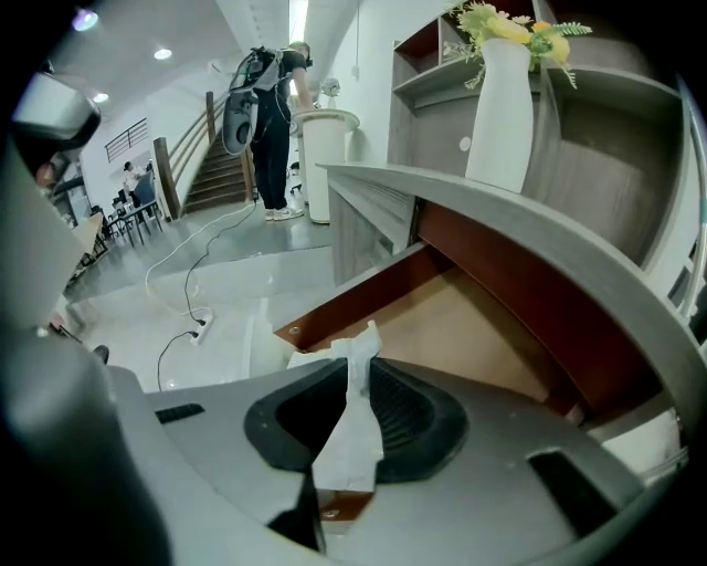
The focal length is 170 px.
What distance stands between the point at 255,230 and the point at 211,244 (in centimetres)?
34.7

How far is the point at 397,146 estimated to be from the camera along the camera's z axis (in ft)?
2.009

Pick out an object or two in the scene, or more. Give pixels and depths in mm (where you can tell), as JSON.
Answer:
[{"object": "backpack", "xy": [253, 75]}, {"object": "crumpled white paper", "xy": [351, 426]}, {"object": "open desk drawer", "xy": [464, 321], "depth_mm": 149}]

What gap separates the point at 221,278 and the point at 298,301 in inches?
19.28

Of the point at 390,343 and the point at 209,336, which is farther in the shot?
the point at 209,336

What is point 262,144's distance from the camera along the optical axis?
880mm

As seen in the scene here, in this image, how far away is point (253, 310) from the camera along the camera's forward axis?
2.922 feet

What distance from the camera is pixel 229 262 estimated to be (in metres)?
0.791

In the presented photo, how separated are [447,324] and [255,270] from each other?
98.5cm

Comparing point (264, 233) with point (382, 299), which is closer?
point (382, 299)

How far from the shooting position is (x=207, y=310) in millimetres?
819

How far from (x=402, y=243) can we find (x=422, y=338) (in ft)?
0.351

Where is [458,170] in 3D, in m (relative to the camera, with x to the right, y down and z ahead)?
(0.347, -0.370, 0.451)

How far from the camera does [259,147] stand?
89.8 centimetres

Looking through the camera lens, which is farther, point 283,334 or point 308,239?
point 308,239

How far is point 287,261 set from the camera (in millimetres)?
902

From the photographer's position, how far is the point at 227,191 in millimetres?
2053

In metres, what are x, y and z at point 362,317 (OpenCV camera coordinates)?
(0.008, 0.046, 0.198)
